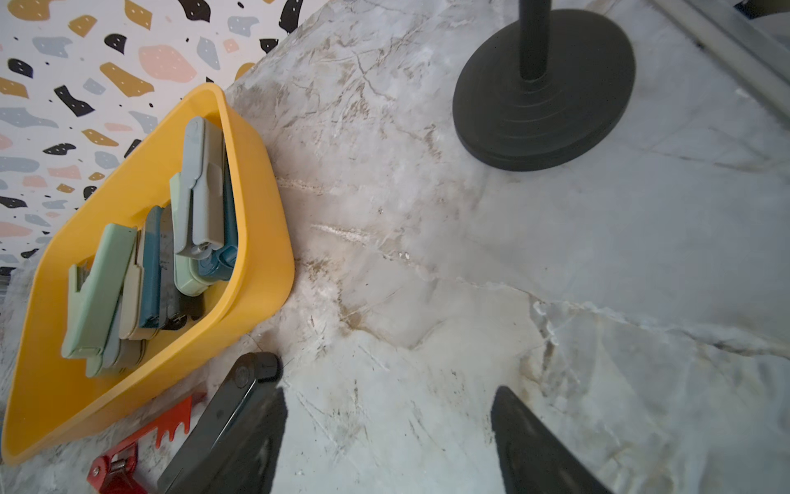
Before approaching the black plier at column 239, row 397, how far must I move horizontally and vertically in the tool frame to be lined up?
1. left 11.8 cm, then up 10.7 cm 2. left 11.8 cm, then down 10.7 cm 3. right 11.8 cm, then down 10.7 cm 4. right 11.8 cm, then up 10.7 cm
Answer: 2
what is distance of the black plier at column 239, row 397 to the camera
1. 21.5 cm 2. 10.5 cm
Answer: 1
